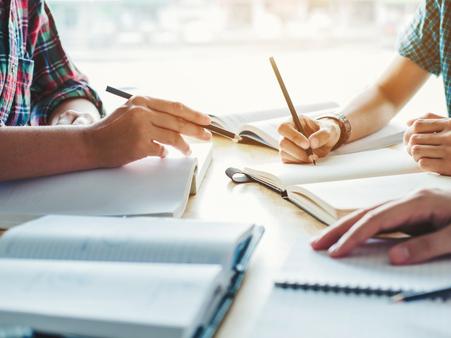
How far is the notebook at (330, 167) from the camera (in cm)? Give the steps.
Opposite edges: (253, 178), (412, 157)
True span: about 30.0 cm
Span in the image = sqrt((412 - 253)^2 + (178 - 157)^2) = 160 px
Focal length: about 420 px
Distance = focal length * true span / span in the image = 420 * 30.0 / 160 = 78.8 cm
